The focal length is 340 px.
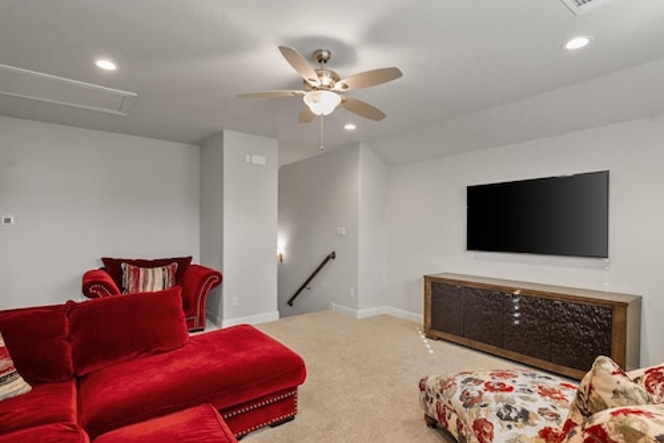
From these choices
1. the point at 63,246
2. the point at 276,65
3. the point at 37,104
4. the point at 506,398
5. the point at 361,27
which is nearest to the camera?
the point at 506,398

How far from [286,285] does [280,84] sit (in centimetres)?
415

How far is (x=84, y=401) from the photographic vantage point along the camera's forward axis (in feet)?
5.41

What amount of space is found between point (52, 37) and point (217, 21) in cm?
112

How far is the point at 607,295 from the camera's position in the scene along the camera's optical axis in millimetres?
2752

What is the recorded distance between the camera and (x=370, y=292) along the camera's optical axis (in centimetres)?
483

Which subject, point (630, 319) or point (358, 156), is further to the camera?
point (358, 156)

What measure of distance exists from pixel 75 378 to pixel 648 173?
14.4 ft

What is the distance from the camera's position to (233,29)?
2.11 metres

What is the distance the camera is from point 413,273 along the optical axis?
15.1ft

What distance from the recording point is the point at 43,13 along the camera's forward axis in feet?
6.48

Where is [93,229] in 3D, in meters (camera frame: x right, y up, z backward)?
(-2.96, -0.11, -4.20)

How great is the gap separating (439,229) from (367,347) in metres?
1.80

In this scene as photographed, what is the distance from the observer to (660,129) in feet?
9.05

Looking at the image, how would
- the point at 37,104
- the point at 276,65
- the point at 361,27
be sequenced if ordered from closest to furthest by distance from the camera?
the point at 361,27 → the point at 276,65 → the point at 37,104

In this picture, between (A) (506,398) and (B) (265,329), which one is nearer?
(A) (506,398)

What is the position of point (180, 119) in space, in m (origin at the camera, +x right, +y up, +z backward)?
(-1.68, 1.12, -3.79)

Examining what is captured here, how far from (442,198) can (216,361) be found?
3356mm

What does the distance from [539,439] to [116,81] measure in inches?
144

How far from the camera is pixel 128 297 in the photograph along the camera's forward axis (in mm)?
2203

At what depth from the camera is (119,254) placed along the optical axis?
4.36 m

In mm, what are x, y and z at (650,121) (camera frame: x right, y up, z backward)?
(2649, 824, -2812)

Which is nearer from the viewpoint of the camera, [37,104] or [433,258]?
[37,104]
